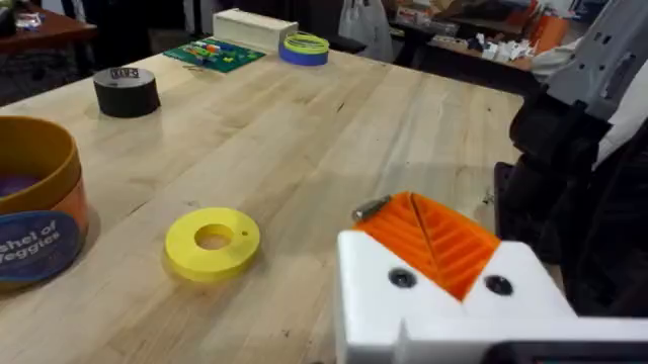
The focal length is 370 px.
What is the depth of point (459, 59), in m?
1.853
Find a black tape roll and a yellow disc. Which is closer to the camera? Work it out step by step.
Black tape roll: pixel (125, 85), depth ≈ 54.5 cm
Yellow disc: pixel (200, 264), depth ≈ 33.4 cm
Depths: 33.4 < 54.5
Closer: yellow disc
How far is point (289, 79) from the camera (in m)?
0.778
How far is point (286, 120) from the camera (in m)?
0.619
